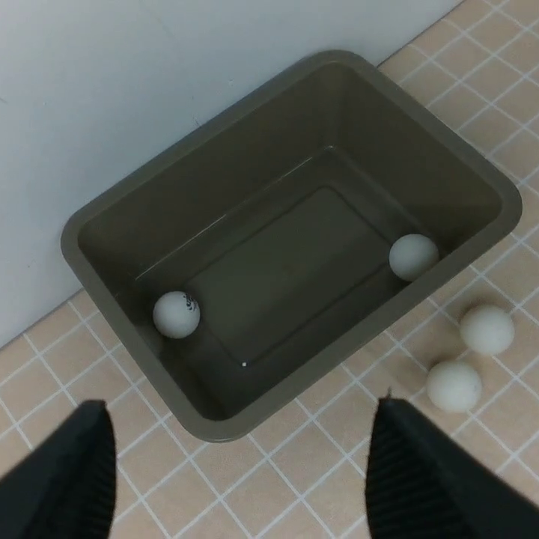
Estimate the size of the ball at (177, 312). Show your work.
Physical span ≈ 3.9 cm
Edge pixels: (159, 331), (192, 298)
Apparent span = √((192 − 159)² + (331 − 298)²) = 47 px
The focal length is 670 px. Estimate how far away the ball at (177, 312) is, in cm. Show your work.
Depth = focal length × physical span ÷ apparent span = 670 × 3.9 ÷ 47 = 55.6 cm
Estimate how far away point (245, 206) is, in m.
0.635
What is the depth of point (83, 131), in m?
0.492
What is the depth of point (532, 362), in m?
0.538
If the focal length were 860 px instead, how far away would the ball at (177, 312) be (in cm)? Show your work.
Depth = focal length × physical span ÷ apparent span = 860 × 3.9 ÷ 47 = 71.4 cm
